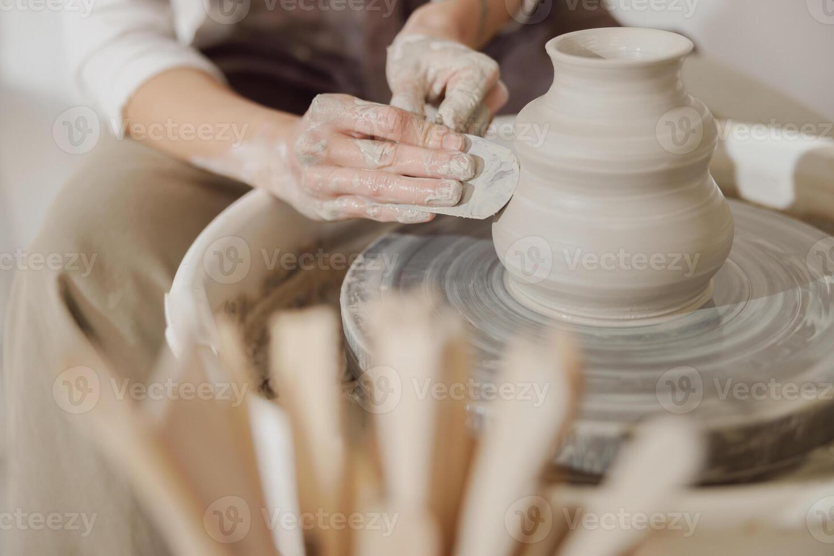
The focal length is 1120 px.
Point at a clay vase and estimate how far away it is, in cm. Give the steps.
Position in the image: (615, 185)
Opposite edges: (605, 323), (624, 28)
Apparent size = √((624 − 605)² + (323 − 28)²) = 296 px
Real size ≈ 17.5 cm
Depth = focal length × real size / apparent size = 1120 × 17.5 / 296 = 66.2 cm
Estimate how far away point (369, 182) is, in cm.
72.9
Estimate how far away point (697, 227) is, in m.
0.660
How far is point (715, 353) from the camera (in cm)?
65.3
